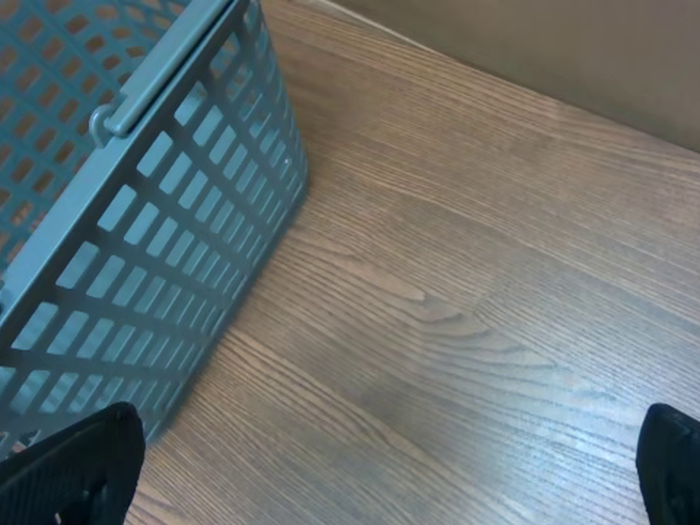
Question: Which side would I find the basket @ x=110, y=158 on relative to my fingers, left or right?
Answer: left

Question: How far forward along the tool axis does the basket @ x=110, y=158 sit relative to the gripper's fingertips, in centimetres? Digits only.
Answer: 15.2

